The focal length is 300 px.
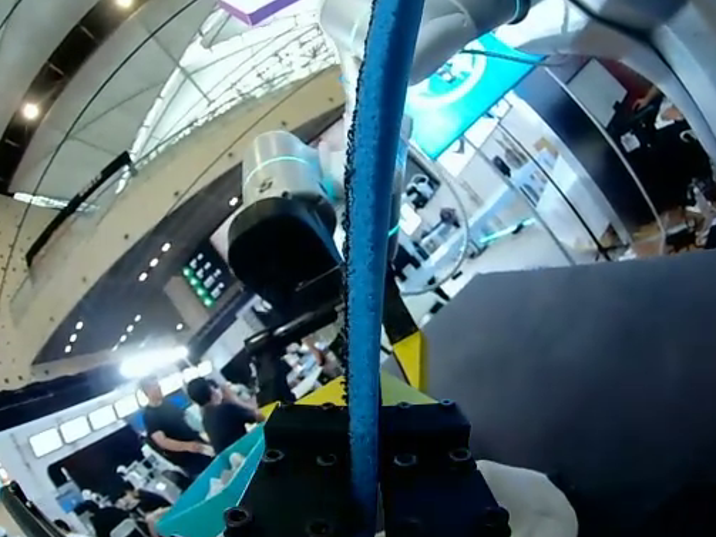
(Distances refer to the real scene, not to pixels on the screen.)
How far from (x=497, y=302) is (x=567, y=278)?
0.686 ft

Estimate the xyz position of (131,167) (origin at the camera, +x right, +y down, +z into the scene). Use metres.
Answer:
(-4.892, -2.103, 4.854)

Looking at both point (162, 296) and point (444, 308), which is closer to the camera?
point (444, 308)

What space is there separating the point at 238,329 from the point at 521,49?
6.895 meters

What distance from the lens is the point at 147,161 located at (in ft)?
16.359

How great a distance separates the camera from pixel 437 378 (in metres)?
0.542

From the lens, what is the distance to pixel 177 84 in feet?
13.155

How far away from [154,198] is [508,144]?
6279 mm

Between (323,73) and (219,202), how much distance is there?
3.592 m

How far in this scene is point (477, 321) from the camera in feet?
2.061

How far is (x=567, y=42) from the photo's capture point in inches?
11.48

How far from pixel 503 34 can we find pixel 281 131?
1.489 ft

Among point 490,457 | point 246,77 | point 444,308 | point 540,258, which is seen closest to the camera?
point 490,457

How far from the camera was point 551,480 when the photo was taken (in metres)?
0.164

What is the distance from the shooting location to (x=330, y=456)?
6.7 centimetres

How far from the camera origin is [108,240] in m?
4.855

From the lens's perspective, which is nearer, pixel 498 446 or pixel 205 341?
pixel 498 446

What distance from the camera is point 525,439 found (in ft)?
0.770

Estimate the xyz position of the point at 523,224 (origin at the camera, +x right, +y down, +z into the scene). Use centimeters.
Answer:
(224.4, -58.7, 363.4)

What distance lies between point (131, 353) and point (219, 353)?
236.8cm

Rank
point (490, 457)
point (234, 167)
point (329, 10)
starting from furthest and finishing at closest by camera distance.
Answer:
point (234, 167)
point (329, 10)
point (490, 457)

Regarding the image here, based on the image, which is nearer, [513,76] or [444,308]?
[444,308]

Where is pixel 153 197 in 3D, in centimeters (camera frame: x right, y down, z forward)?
(-421.1, -140.7, 500.8)
